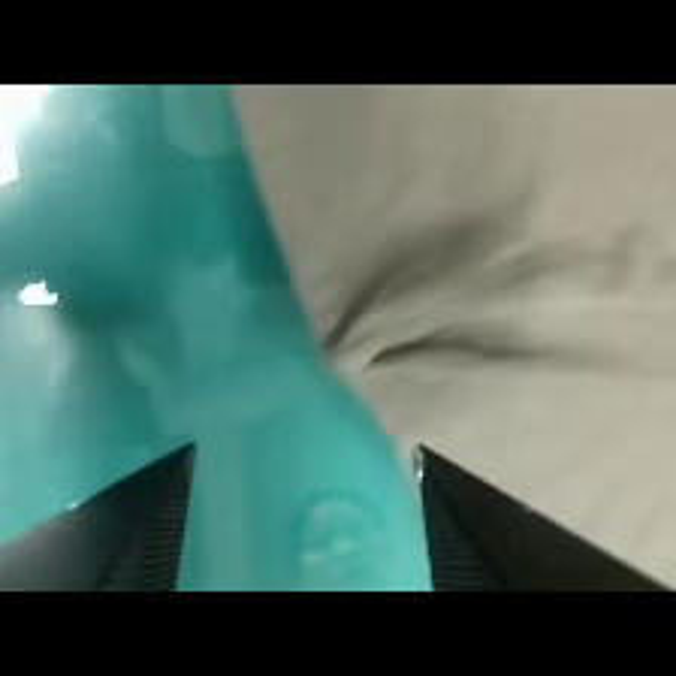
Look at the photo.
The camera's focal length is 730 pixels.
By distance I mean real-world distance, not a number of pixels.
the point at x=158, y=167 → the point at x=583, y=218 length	11.5cm.
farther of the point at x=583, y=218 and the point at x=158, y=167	The point at x=583, y=218.
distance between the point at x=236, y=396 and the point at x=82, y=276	5.2cm.
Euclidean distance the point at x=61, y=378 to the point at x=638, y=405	17.8cm.
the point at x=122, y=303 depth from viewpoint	17.6cm.
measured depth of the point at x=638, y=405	23.7cm.
